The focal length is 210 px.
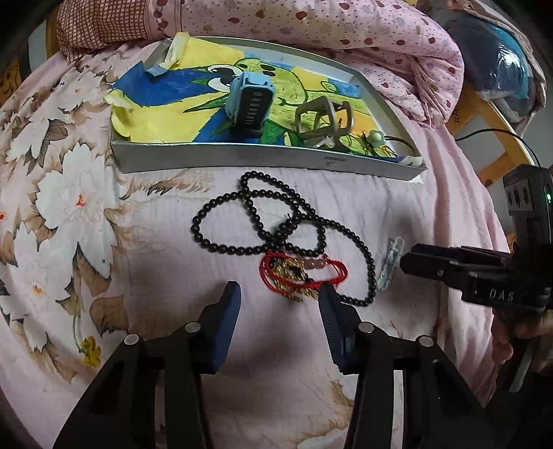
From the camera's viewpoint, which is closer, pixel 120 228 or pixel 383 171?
pixel 120 228

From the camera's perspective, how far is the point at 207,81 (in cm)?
20.3

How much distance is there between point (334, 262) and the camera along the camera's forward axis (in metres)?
0.159

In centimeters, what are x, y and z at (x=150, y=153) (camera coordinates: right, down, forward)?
(-8.9, -5.6, 12.3)

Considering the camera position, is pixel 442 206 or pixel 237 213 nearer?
pixel 237 213

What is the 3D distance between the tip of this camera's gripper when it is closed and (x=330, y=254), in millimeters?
56

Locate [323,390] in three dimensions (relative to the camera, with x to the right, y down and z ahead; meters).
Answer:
(0.032, 0.109, 0.115)

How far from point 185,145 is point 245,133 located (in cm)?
4.4

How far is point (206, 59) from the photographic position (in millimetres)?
218

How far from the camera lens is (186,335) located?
70 mm

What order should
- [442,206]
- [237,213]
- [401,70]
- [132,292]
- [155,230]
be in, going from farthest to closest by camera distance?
1. [401,70]
2. [442,206]
3. [237,213]
4. [155,230]
5. [132,292]

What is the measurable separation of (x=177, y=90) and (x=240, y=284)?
0.222m

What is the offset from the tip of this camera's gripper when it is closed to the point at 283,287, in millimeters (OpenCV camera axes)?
(4, 2, 9)

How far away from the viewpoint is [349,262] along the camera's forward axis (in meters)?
0.165

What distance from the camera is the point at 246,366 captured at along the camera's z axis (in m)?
0.109

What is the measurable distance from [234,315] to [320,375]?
7.9 centimetres

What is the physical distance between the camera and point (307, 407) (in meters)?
0.106

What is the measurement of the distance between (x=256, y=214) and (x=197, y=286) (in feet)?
0.209

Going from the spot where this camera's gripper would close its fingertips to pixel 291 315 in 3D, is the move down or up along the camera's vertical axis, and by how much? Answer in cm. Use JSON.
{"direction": "down", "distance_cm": 2.0}

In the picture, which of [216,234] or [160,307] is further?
[216,234]

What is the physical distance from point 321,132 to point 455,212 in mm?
273

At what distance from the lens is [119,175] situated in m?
0.127

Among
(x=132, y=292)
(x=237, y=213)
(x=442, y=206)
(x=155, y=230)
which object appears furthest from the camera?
(x=442, y=206)

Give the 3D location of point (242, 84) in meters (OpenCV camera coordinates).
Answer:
(-0.028, -0.117, 0.137)

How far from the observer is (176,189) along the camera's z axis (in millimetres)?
140

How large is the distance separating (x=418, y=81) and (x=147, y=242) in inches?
22.92

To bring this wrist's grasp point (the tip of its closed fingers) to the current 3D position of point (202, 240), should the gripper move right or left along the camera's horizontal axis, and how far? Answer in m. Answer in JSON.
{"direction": "left", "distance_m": 0.047}
